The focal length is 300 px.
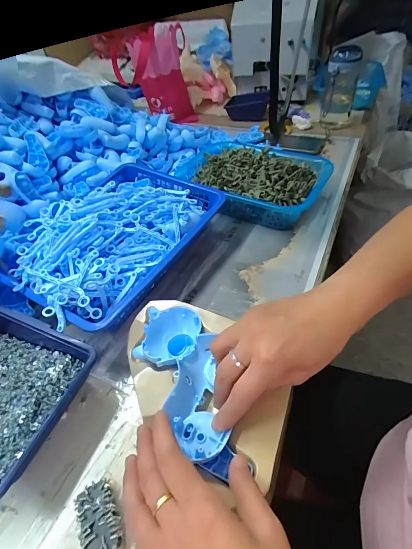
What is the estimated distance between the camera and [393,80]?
1093 millimetres

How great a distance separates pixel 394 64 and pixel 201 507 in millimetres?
1390

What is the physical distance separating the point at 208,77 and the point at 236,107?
22.5 cm

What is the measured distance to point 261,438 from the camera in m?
0.26

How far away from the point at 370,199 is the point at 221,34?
2.825 feet

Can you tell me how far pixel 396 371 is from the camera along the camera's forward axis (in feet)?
3.42

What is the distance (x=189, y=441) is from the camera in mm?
259

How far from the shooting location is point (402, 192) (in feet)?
3.44

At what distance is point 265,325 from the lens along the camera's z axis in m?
0.25

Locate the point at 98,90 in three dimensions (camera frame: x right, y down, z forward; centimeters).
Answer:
(-22.9, -39.3, 63.6)

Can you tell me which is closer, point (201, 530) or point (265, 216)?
point (201, 530)

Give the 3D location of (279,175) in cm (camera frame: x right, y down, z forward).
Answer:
(12.6, -16.8, 50.7)

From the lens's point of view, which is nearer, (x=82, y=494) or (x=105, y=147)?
(x=82, y=494)

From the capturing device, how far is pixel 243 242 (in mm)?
495

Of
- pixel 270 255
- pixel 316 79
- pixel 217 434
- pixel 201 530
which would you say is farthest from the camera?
pixel 316 79

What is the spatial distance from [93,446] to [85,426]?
0.92 inches

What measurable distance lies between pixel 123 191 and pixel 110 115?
312 mm

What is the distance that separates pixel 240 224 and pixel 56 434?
0.40 metres

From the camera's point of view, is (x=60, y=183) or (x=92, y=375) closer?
(x=92, y=375)

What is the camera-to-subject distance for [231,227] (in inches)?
20.71

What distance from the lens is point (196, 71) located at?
1.00 metres

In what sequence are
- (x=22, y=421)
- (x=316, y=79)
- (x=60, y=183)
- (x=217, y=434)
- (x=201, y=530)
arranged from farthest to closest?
(x=316, y=79)
(x=60, y=183)
(x=22, y=421)
(x=217, y=434)
(x=201, y=530)

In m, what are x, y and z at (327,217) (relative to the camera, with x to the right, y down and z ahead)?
(0.212, -0.099, 0.519)
